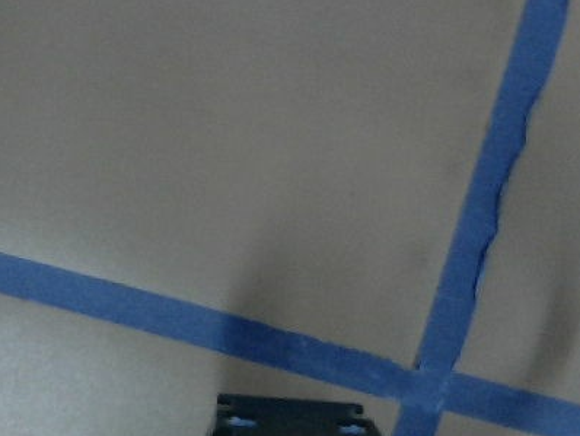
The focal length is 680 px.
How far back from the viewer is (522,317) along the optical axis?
0.539ft

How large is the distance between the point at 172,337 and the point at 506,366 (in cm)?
8.0

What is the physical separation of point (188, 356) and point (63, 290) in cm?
3.5

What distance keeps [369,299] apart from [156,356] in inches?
2.11

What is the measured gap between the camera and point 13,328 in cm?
16.2

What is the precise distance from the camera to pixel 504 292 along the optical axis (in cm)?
16.4

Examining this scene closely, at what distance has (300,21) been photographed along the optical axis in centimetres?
15.8

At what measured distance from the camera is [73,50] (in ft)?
0.517

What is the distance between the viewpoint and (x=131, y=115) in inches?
6.26

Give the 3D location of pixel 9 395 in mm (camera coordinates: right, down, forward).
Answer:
(-71, 45, 163)

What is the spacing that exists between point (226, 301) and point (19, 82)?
0.235 ft

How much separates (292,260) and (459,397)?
2.06 inches

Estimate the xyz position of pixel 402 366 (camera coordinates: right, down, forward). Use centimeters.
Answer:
(2.7, 3.6, 16.4)

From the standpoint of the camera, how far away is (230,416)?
0.152 metres

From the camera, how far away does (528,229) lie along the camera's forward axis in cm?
16.3

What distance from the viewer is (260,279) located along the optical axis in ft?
0.532

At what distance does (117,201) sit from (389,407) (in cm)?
8.3

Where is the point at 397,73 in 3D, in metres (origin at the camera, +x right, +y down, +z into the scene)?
(0.024, -0.033, 0.159)
